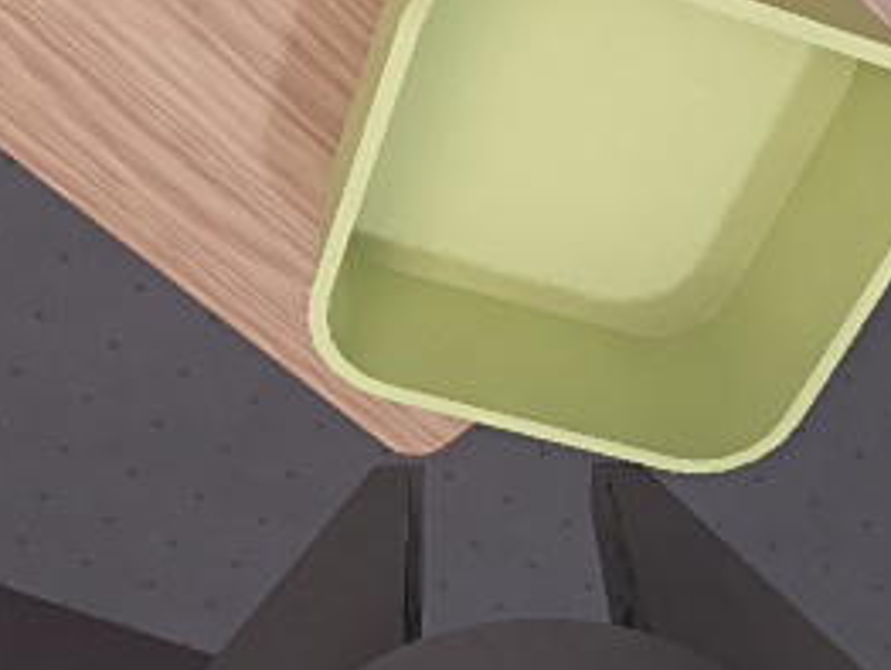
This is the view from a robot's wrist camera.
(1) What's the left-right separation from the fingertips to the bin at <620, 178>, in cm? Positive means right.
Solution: 4.7
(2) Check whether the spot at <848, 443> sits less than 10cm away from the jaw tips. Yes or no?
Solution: no
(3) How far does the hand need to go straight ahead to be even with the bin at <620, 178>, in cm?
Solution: 17.6
